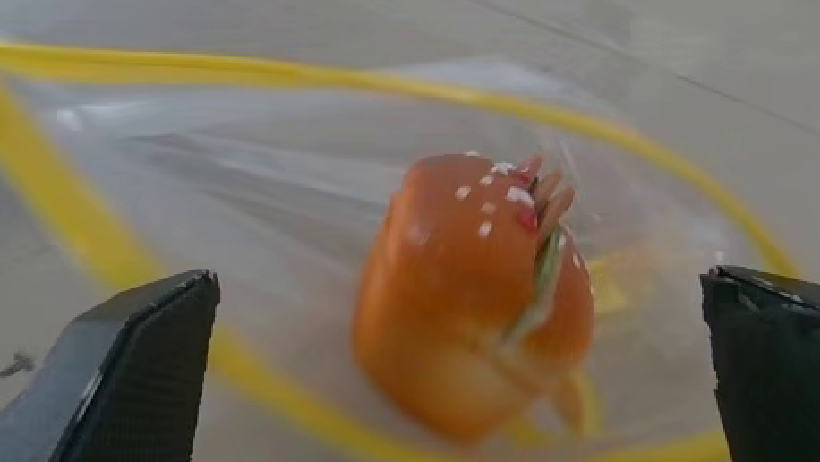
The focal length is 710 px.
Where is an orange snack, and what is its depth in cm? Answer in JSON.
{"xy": [475, 298], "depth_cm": 13.4}
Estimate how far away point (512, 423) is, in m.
0.150
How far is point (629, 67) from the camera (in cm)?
24.9
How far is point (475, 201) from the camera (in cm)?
14.0
